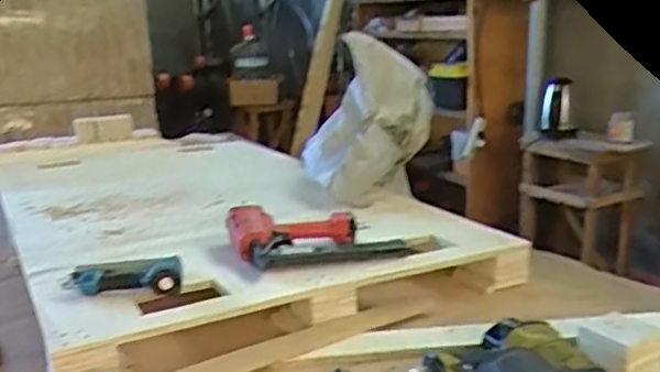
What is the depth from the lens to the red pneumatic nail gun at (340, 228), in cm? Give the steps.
Edges: (226, 225), (429, 241)
True size across the line of sight ≈ 40.4 cm
Size in pixels = √((429 − 226)² + (241 − 225)²) = 204 px
Focal length ≈ 670 px
Distance from the camera = focal length × true size ÷ size in pixels = 670 × 40.4 ÷ 204 = 132.7 cm
